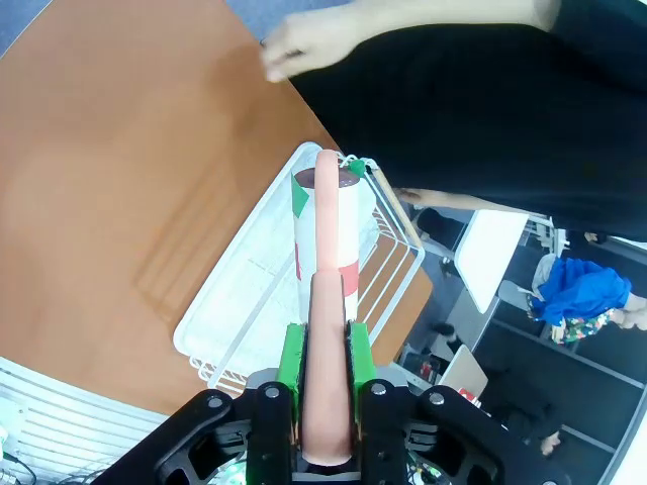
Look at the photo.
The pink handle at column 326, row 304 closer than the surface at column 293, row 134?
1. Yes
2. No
1. Yes
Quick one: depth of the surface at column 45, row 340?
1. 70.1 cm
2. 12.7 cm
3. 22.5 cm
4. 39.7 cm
4. 39.7 cm
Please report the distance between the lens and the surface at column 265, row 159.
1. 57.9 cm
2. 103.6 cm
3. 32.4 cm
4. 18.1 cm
1. 57.9 cm
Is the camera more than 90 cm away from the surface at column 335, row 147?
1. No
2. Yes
1. No
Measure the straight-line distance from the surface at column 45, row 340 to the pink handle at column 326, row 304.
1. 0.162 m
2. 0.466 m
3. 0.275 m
2. 0.466 m
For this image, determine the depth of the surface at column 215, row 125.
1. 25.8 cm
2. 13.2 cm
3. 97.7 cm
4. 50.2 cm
4. 50.2 cm
